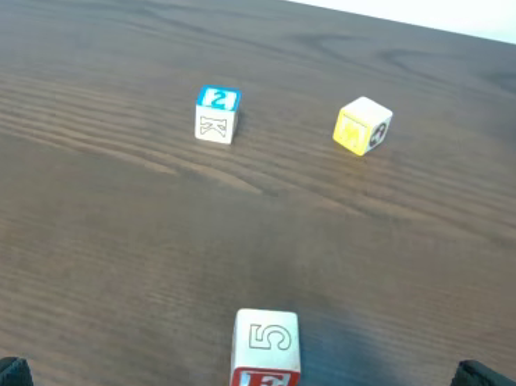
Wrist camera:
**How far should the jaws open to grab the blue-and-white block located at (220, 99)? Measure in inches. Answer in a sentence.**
Edge to edge, the blue-and-white block located at (220, 99) spans 1.2 in.

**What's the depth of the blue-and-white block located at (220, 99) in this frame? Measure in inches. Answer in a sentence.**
The estimated depth of the blue-and-white block located at (220, 99) from the camera is 13.1 in.

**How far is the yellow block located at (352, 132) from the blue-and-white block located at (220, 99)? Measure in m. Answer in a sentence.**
As the crow flies, the yellow block located at (352, 132) to the blue-and-white block located at (220, 99) is 0.105 m.

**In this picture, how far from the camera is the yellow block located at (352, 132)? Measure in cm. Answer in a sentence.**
The yellow block located at (352, 132) is at a depth of 35.0 cm.

